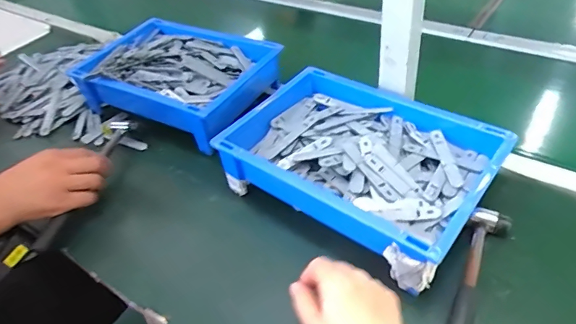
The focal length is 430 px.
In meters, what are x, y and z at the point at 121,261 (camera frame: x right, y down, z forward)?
(-0.212, 0.127, 0.544)

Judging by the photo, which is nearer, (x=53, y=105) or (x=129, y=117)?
(x=129, y=117)

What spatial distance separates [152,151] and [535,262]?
543 mm

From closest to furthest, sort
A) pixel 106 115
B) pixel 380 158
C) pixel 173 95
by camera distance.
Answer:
pixel 380 158
pixel 173 95
pixel 106 115

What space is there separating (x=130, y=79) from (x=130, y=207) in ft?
0.682

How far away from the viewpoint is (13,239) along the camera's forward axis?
1.636 feet

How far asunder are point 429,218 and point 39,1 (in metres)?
1.343

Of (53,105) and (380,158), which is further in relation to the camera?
(53,105)

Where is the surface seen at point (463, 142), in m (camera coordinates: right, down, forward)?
(0.228, -0.025, 0.556)

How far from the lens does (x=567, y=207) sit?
52.1cm

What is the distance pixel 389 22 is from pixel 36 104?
2.092ft

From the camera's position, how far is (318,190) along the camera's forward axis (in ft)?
1.632

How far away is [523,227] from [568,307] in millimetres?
103

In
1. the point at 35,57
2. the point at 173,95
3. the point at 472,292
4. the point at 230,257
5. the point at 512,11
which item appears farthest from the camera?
the point at 512,11

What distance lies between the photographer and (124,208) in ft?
1.977

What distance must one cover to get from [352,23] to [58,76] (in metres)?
1.156

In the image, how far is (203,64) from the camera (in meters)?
0.723

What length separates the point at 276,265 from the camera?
1.842 ft

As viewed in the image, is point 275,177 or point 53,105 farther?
point 53,105

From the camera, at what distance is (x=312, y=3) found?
109.5 centimetres

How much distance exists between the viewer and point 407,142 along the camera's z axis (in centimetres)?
54.4

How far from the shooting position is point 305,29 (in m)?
1.635

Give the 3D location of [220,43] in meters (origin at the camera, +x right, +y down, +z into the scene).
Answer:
(-0.119, -0.208, 0.750)
